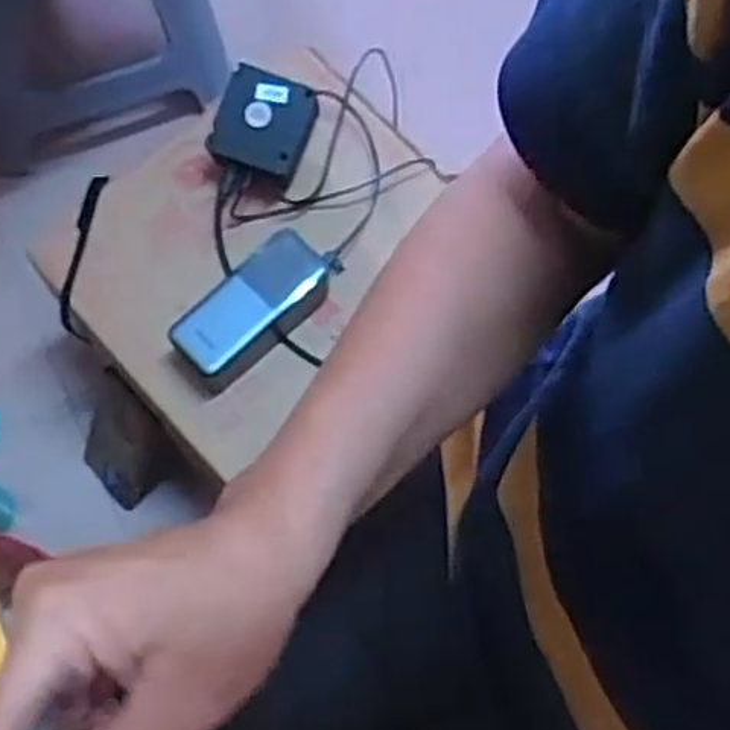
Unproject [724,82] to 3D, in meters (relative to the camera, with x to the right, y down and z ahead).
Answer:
(0.099, -0.078, 0.277)

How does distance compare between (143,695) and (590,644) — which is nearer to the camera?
(143,695)

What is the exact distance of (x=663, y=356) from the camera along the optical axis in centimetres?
32.4

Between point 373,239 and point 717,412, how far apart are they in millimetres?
548

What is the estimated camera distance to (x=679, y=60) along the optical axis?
0.964ft

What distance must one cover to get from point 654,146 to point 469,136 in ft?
6.824

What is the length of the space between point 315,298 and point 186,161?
0.578 feet

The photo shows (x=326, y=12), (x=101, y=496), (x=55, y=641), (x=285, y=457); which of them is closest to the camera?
(x=55, y=641)

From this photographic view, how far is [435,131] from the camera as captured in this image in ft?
7.598

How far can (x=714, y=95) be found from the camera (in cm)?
28.3

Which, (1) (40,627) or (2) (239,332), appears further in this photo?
(2) (239,332)

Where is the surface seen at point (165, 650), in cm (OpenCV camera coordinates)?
(-6.2, 8.8, 29.0)

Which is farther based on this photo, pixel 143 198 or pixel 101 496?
pixel 101 496

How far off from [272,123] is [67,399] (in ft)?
1.286

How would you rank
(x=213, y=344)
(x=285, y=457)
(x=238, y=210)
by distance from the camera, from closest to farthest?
1. (x=285, y=457)
2. (x=213, y=344)
3. (x=238, y=210)

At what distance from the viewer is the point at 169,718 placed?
28.2 cm

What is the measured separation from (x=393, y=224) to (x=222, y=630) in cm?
57.3

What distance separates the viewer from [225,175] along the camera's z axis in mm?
817

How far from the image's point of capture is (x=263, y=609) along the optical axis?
31.2 cm

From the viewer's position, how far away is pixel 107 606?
290 millimetres

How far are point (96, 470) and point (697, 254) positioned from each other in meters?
0.777

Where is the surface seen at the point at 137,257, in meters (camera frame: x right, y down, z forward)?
(-0.194, -0.090, 0.808)

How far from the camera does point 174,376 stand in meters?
0.768
